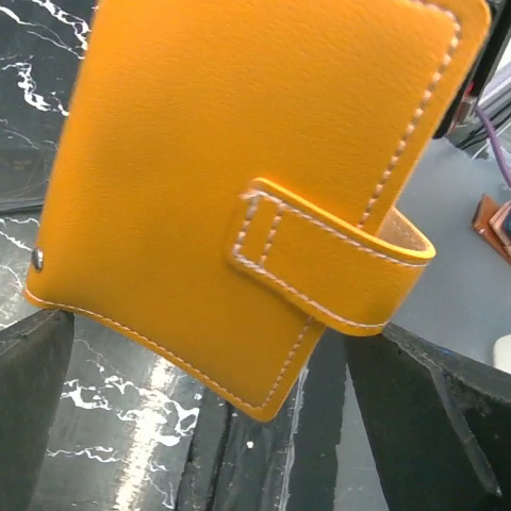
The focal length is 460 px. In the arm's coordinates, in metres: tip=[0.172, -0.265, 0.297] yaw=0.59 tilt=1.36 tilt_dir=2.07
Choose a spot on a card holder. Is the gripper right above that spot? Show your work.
Card holder: pixel (229, 242)
Spot straight below the gripper: (78, 421)
Gap right in the image ≈ -0.016 m (measured parallel to the ground, though from here the point appears right of the landing spot)
Gap up in the image ≈ -0.004 m
Image right, in the arm's axes = (cos(yaw), sin(yaw)) = (cos(0.59), sin(0.59)) = (0.831, 0.556)
Image up, in the arm's axes = (-sin(yaw), cos(yaw)) = (-0.556, 0.831)
Move = gap right * image right + gap up * image up = -0.016 * (0.831, 0.556) + (-0.004) * (-0.556, 0.831) = (-0.011, -0.012) m
Goal = tip + move = (0.172, -0.265) + (-0.011, -0.012) = (0.161, -0.277) m
Distance to move = sqrt((-0.011)^2 + (-0.012)^2) = 0.016 m
Lined up (within 0.02 m)? 0.016 < 0.02, so yes
